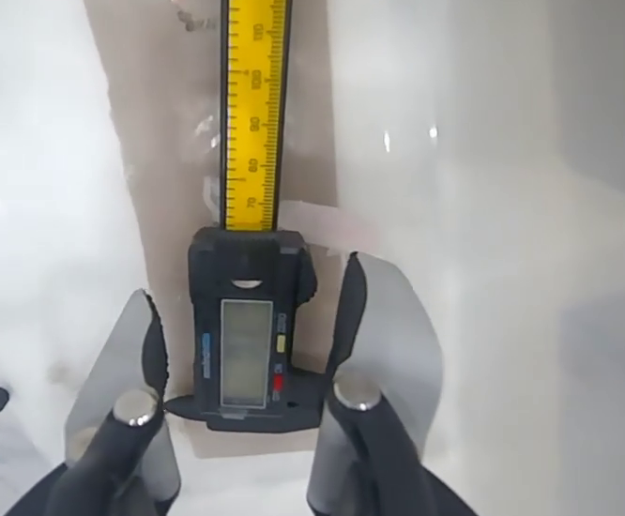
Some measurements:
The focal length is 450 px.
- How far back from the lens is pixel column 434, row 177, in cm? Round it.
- 13 cm.
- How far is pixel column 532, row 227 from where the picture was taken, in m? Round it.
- 0.14 m.
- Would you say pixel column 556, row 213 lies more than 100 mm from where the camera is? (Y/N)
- Y.
